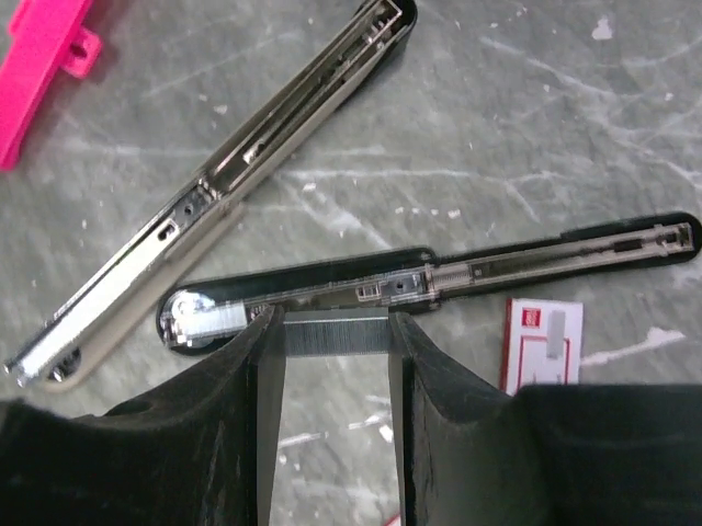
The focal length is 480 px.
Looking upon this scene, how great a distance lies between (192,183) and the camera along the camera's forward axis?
0.802 ft

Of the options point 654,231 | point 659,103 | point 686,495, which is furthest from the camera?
point 659,103

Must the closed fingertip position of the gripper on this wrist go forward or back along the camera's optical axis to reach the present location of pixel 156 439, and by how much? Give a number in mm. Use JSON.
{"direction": "back", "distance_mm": 96}

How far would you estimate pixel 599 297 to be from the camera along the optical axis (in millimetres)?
265

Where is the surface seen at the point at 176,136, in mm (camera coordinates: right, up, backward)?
(-100, 72, -272)

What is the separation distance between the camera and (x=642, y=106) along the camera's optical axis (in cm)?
26.5

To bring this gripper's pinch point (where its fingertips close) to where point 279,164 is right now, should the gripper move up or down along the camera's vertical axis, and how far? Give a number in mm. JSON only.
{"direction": "up", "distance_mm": 71}

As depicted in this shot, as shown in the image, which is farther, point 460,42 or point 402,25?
point 460,42

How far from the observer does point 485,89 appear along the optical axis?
0.879ft

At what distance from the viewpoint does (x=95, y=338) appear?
26.5cm

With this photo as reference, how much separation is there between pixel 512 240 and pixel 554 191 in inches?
1.45

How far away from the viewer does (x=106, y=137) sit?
273mm

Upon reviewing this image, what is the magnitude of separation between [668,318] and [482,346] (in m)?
0.11

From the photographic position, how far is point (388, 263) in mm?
259

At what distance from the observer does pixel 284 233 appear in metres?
0.27

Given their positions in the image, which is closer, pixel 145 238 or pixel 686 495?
pixel 686 495

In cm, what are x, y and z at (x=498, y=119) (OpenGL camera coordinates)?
(8.4, 8.1, -26.7)

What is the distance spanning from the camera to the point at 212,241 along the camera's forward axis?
0.27 m

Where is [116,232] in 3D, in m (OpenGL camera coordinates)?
(-0.133, 0.017, -0.272)

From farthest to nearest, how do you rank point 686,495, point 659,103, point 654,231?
point 659,103
point 654,231
point 686,495

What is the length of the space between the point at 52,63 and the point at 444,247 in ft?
0.78

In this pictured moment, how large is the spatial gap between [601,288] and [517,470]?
0.843 ft

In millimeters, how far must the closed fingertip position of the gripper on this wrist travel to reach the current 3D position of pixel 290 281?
115

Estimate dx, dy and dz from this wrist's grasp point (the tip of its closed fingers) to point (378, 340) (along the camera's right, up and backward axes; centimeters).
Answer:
(1.2, -0.7, -0.5)

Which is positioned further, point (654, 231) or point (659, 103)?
point (659, 103)

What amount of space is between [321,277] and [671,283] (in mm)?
197

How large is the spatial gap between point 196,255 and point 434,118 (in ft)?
0.51
